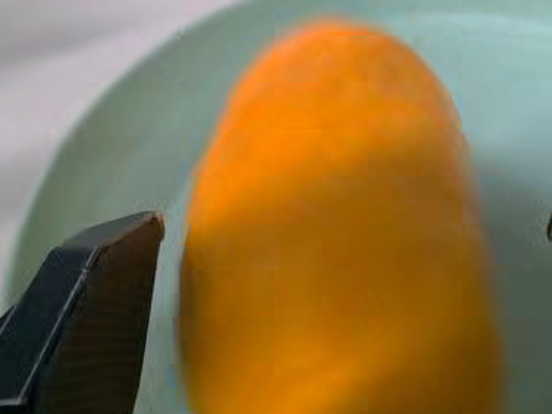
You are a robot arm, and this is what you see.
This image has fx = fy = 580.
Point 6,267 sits 14.3 cm from the camera.
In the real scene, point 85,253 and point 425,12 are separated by 14.7 cm, point to point.
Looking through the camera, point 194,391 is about 8.7 cm away.
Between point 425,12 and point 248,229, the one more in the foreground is point 248,229.
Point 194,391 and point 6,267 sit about 8.0 cm from each other.
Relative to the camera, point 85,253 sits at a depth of 7.5 cm.
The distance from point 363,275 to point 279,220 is 1.5 cm.
